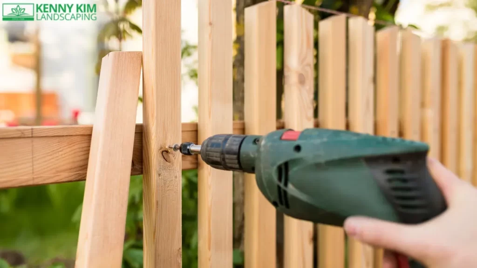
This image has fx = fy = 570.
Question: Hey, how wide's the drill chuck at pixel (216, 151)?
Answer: Maybe 0.043 m.

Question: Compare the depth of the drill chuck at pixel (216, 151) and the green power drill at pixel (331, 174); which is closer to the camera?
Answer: The green power drill is closest.

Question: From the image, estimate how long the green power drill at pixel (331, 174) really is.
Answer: About 0.294 m, I think.

